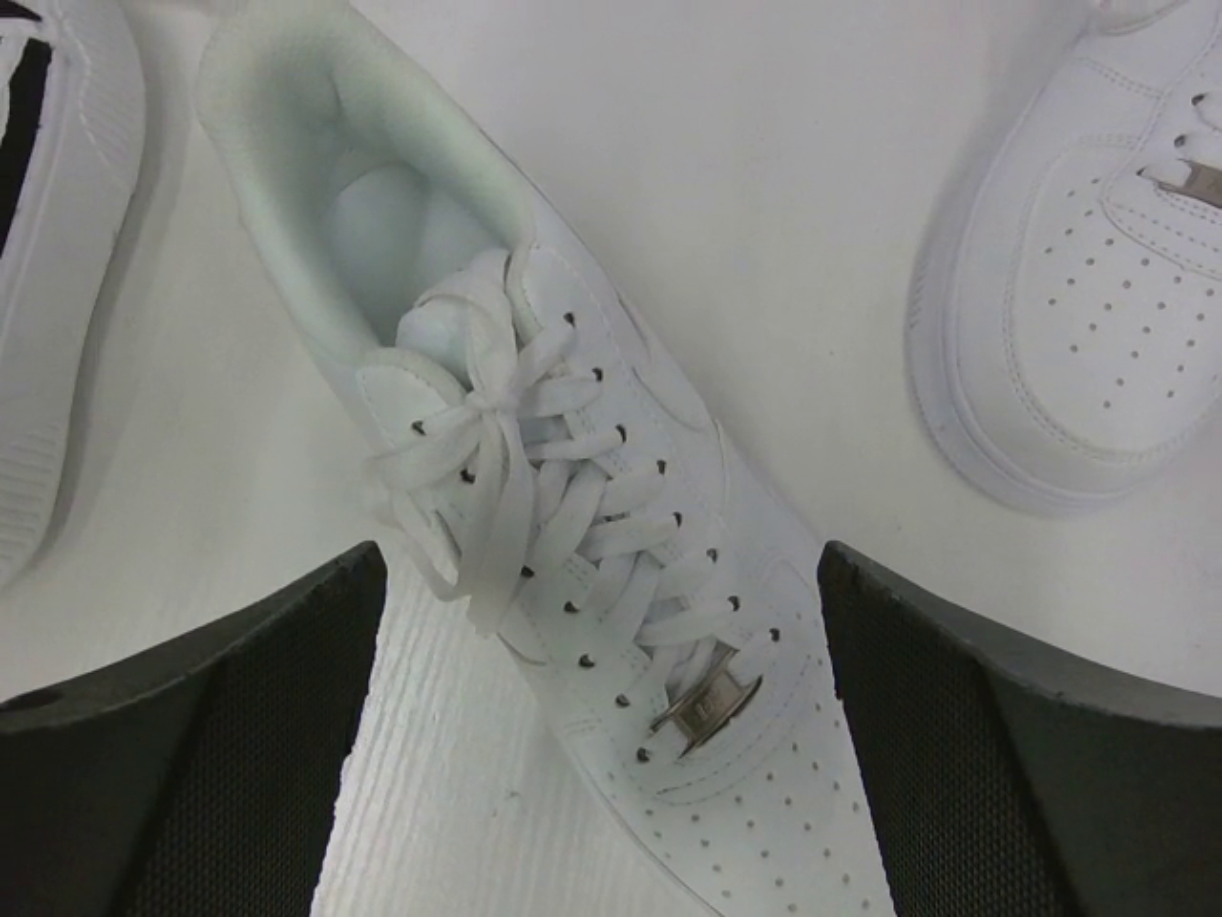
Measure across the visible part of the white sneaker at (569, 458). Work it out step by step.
Actual size: about 8.4 cm
Endpoints: (424, 572), (680, 373)
Size in the image = sqrt((680 - 424)^2 + (572 - 373)^2) = 324 px
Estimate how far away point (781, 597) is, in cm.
18.9
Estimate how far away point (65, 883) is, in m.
0.065
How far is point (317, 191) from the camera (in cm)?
22.0
